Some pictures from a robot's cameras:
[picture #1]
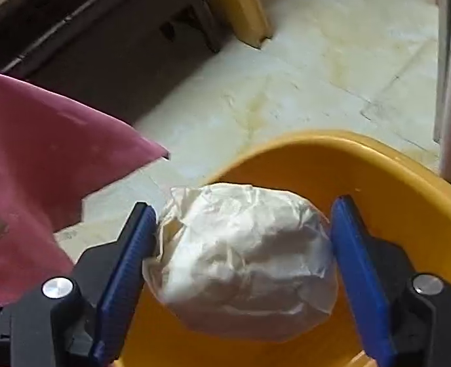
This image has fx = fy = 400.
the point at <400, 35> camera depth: 121cm.
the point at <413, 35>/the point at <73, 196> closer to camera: The point at <73, 196>.
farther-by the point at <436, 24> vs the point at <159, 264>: 107cm.
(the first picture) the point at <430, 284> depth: 8cm.
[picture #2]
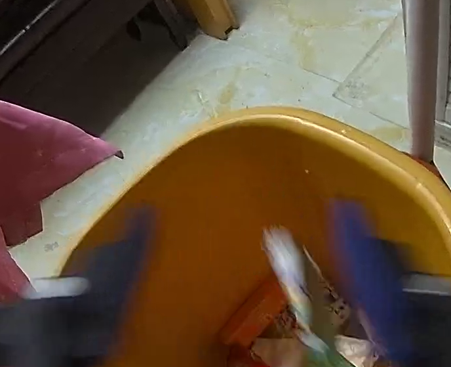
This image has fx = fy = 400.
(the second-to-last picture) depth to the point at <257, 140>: 116cm.
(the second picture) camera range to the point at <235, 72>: 126cm.
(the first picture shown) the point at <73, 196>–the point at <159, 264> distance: 32cm.
